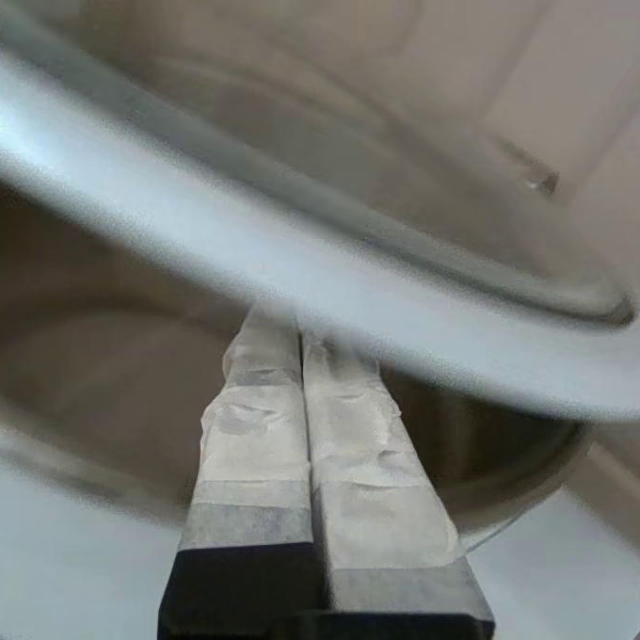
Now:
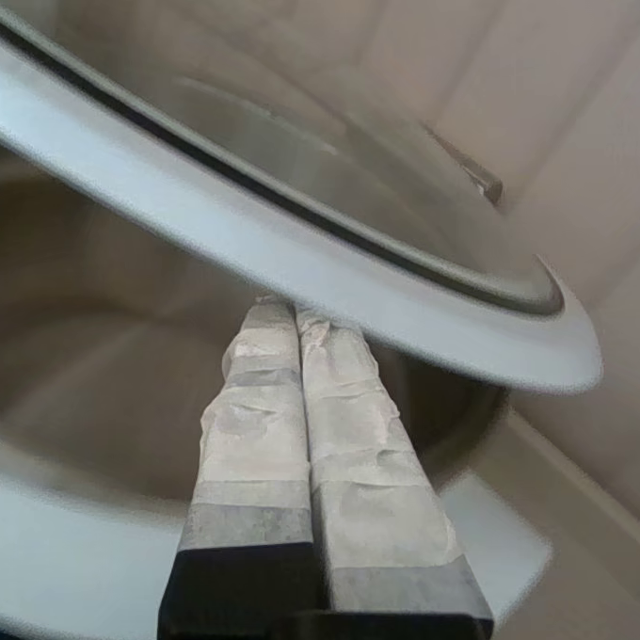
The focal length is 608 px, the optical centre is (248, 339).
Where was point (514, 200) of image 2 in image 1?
[571, 192]
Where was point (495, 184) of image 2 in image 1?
[550, 176]
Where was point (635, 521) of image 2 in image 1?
out of view
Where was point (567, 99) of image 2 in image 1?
[631, 83]
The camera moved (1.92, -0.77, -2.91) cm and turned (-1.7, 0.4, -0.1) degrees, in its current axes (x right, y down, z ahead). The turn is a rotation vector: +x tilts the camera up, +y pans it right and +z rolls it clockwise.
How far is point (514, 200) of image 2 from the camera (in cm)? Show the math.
Match in image 1: (571, 192)
Lens distortion: small
Corrected for the turn = (571, 192) rotated by (1.7, -0.4, 0.1) degrees = (568, 174)
Parallax in x = 568 − 514 = 54 px
Pixels from centre = 568 − 248 = 320 px
Depth = (focal length × move right − pixels from centre × move ahead) ÷ parallax = (608 × 1.92 − 320 × (-2.91)) ÷ 54 = (1167.36 − (-931.2)) ÷ 54 = 2098.56 ÷ 54 = 38.9 cm
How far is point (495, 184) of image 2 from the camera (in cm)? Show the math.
Match in image 1: (550, 176)
Lens distortion: small
Corrected for the turn = (550, 176) rotated by (1.7, -0.4, 0.1) degrees = (548, 158)
Parallax in x = 548 − 495 = 53 px
Pixels from centre = 548 − 248 = 300 px
Depth = (focal length × move right − pixels from centre × move ahead) ÷ parallax = (608 × 1.92 − 300 × (-2.91)) ÷ 53 = (1167.36 − (-873)) ÷ 53 = 2040.36 ÷ 53 = 38.5 cm
